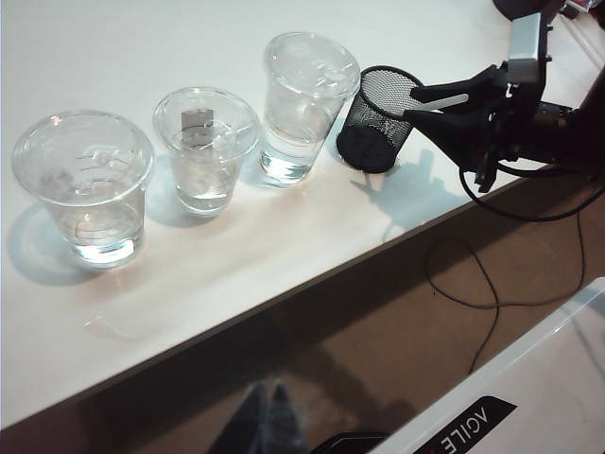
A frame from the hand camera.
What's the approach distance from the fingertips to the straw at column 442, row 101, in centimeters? ~40.1cm.
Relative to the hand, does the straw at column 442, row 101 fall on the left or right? Right.
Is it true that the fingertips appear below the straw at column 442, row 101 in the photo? Yes.
